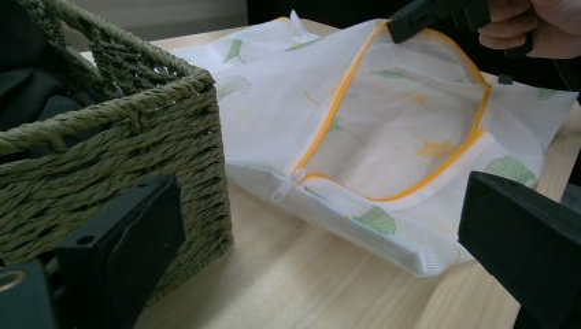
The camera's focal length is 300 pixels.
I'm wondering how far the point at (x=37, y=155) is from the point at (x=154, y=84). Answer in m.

Roughly 0.085 meters in a straight line.

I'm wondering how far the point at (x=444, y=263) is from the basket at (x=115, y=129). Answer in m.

Roughly 0.210 meters in a straight line.

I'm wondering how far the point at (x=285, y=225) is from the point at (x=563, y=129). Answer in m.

Roughly 0.370 meters in a straight line.

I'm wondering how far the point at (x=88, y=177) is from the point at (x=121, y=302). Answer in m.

Roughly 0.071 meters in a straight line.

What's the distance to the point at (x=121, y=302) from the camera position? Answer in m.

That's 0.063 meters.

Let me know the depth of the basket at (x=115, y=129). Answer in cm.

It's about 11.4 centimeters away.

